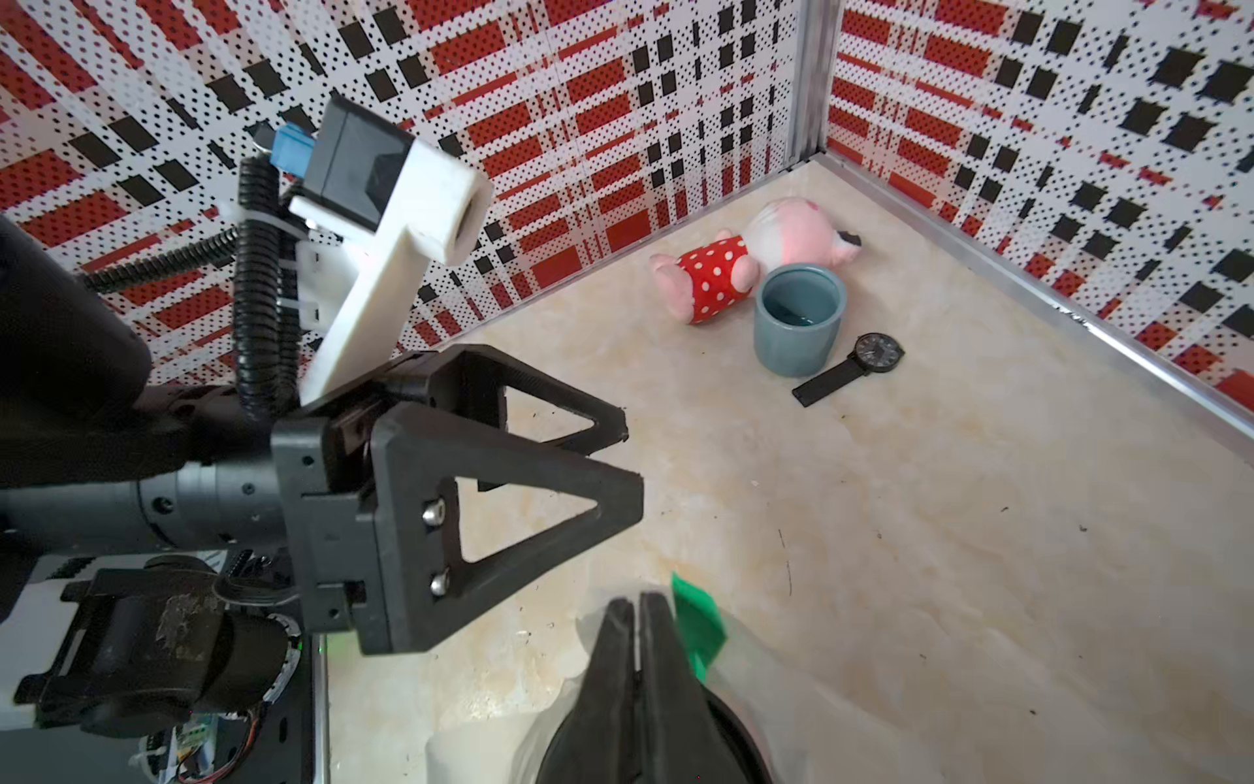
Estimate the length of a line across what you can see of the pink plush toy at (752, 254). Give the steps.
Physical size ≈ 17.4 cm
Endpoints: (660, 292), (830, 224)
Size in pixels = √((830 - 660)² + (292 - 224)²) = 183 px
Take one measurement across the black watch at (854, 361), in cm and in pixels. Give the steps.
Physical size ≈ 10.8 cm
Endpoints: (794, 388), (898, 343)
Size in pixels = √((898 - 794)² + (388 - 343)²) = 113 px
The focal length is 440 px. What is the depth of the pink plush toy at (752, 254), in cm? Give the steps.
Depth = focal length · physical size / size in pixels = 440 · 17.4 / 183 = 41.8 cm
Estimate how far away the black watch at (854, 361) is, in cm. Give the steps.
Depth = focal length · physical size / size in pixels = 440 · 10.8 / 113 = 42.1 cm
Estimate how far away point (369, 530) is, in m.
0.118
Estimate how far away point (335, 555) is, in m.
0.122
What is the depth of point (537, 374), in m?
0.210
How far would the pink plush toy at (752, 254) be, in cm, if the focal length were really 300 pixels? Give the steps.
Depth = focal length · physical size / size in pixels = 300 · 17.4 / 183 = 28.5 cm
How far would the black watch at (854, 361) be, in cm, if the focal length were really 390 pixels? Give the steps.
Depth = focal length · physical size / size in pixels = 390 · 10.8 / 113 = 37.3 cm
